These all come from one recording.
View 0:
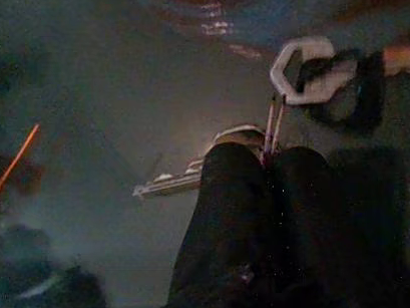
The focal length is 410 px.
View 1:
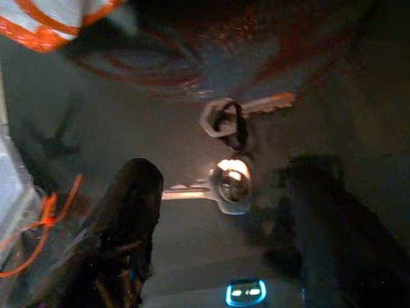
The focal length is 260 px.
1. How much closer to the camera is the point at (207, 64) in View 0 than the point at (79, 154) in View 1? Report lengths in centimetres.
2.7
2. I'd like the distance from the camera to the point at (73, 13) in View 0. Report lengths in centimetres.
14.5
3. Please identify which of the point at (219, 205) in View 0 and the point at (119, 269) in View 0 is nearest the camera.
point at (219, 205) in View 0
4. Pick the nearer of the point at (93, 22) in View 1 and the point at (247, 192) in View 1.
point at (247, 192) in View 1
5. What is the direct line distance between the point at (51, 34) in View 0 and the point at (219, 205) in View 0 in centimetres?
10.8
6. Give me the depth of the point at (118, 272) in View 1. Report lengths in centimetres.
6.2
